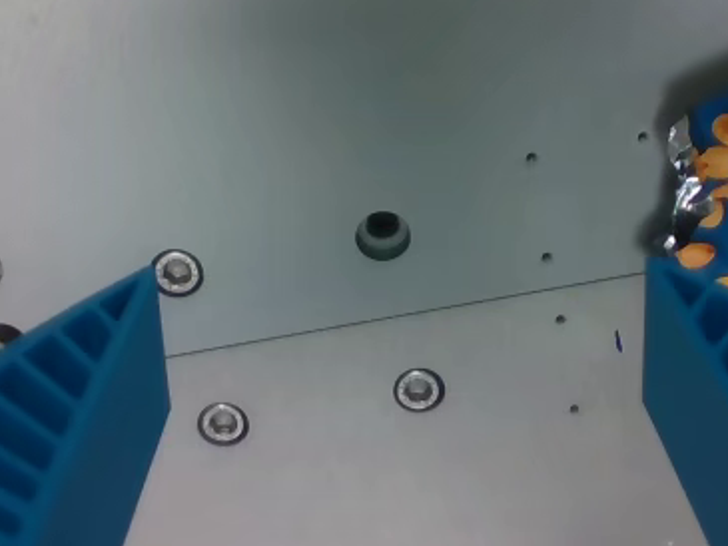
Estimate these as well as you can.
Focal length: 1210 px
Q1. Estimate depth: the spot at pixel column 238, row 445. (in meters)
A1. Around 0.434 m

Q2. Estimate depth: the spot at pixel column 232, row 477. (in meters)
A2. Around 0.440 m

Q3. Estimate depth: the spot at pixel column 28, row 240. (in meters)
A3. Around 0.400 m

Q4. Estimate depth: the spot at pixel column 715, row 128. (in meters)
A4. Around 0.347 m

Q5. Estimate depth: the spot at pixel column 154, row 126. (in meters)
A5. Around 0.382 m

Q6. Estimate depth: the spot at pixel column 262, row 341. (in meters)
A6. Around 0.418 m

